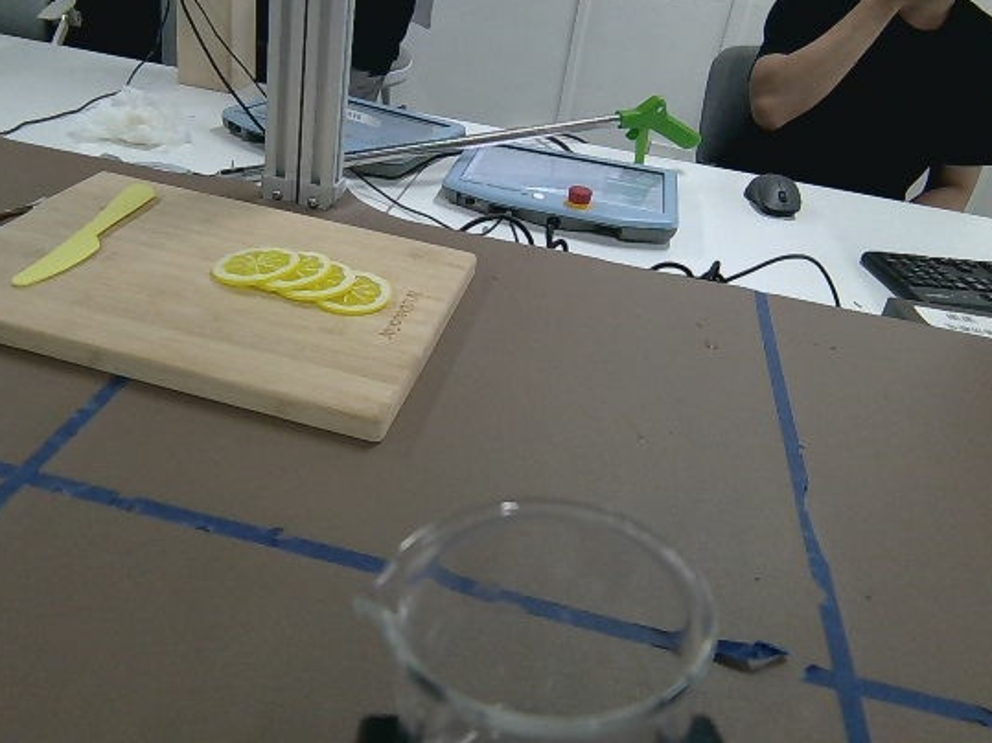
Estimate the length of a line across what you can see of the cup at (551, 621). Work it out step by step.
Physical size ≈ 15.2 cm
Edge pixels: (378, 621), (715, 621)
Size in pixels = 715 - 378 = 337 px
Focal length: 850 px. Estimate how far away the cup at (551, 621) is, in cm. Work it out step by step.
Depth = focal length × physical size / size in pixels = 850 × 15.2 / 337 = 38.3 cm
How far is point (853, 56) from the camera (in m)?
1.435
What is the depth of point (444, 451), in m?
0.478
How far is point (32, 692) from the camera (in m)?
0.319
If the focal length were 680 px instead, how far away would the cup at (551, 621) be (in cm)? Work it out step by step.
Depth = focal length × physical size / size in pixels = 680 × 15.2 / 337 = 30.7 cm
